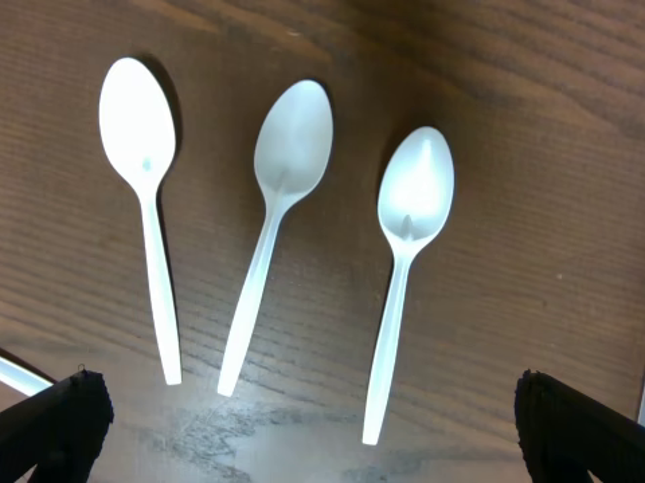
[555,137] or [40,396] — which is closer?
[40,396]

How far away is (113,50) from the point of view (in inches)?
8.93

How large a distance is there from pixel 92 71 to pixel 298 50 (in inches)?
4.36

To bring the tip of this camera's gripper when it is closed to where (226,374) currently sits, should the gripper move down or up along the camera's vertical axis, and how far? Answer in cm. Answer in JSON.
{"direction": "down", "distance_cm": 3.8}

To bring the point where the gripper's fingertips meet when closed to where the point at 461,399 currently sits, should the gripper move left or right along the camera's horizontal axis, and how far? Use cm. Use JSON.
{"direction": "right", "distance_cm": 7.9}

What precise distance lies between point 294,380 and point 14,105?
21.0 centimetres

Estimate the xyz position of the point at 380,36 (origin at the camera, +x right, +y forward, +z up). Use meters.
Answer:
(0.031, 0.234, 0.110)

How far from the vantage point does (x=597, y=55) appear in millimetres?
241

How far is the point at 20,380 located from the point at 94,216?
0.316 ft

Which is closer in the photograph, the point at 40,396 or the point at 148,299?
the point at 40,396

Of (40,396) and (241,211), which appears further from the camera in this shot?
(241,211)

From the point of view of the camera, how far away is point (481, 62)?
237 millimetres

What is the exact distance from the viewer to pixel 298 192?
0.225 m

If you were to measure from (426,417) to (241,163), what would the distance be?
0.557ft

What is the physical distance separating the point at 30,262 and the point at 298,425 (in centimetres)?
16.8

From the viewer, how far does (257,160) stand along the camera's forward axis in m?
0.224

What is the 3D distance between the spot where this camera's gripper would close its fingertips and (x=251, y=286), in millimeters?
141

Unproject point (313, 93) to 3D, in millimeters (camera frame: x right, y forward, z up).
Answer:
(-5, 223, 76)

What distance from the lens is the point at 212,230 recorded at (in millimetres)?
230

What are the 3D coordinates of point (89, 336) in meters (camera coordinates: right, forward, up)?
(-0.125, 0.227, -0.051)

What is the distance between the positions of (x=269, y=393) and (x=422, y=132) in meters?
0.159

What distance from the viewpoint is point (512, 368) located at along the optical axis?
0.785ft

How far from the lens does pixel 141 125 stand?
0.719ft

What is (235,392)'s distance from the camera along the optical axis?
0.761ft

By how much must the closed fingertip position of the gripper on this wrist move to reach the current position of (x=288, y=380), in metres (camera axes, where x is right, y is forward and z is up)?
(-0.014, 0.138, -0.041)
